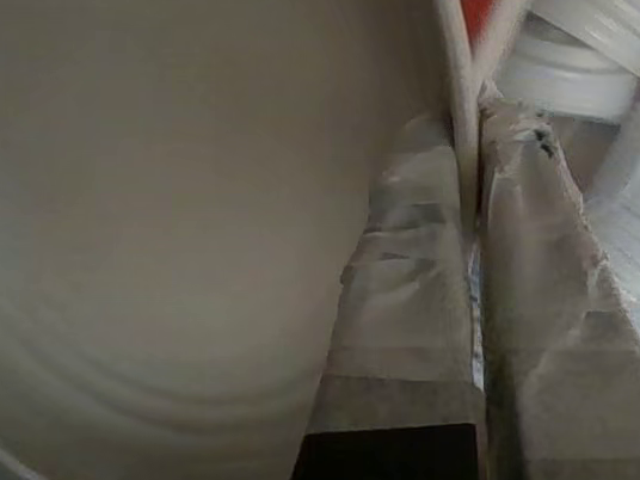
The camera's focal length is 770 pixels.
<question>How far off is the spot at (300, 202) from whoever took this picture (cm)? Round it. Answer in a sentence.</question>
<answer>From the viewpoint of this photo, the spot at (300, 202) is 17 centimetres away.</answer>
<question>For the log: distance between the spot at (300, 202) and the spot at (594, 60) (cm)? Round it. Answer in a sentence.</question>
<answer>Going straight from the spot at (300, 202) to the spot at (594, 60) covers 24 centimetres.</answer>
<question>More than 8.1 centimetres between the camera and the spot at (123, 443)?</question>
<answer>Yes.</answer>
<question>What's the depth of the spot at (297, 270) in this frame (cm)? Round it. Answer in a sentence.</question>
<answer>In this image, the depth of the spot at (297, 270) is roughly 18 centimetres.</answer>
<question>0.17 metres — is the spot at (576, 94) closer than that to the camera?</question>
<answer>No.</answer>
